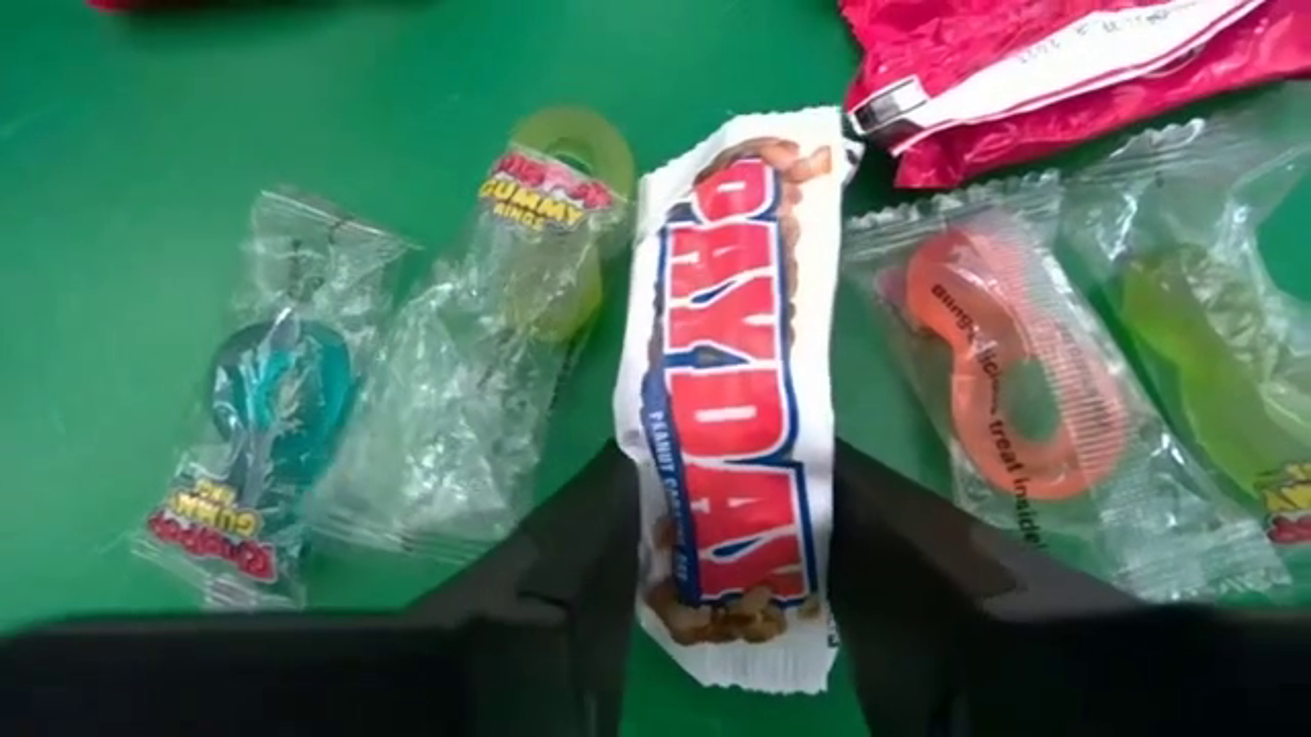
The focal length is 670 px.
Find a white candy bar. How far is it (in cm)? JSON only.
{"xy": [732, 389], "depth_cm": 8.7}
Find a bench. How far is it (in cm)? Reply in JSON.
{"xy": [244, 103], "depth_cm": 14.2}
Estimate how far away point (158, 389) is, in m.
0.128
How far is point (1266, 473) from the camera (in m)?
0.096
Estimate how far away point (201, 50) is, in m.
0.147
